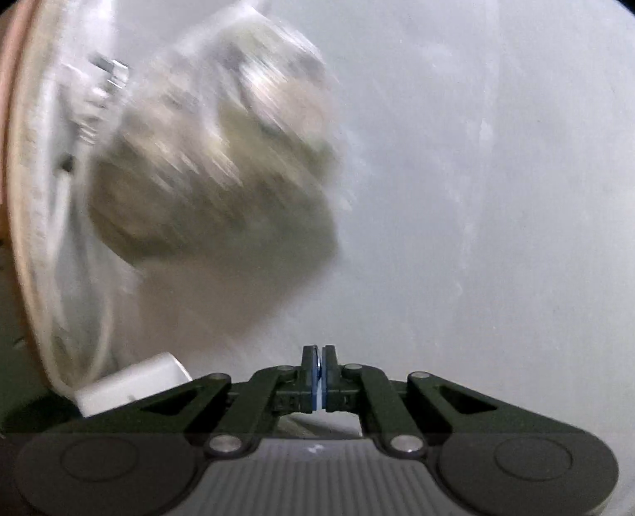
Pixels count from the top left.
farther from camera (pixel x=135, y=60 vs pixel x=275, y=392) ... pixel x=135, y=60
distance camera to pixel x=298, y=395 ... 91 mm
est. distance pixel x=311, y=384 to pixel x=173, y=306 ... 405 mm
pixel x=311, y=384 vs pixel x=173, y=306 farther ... pixel x=173, y=306
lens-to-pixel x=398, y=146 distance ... 297 mm
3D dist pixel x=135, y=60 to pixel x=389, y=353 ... 534 mm
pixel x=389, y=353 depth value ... 363 mm
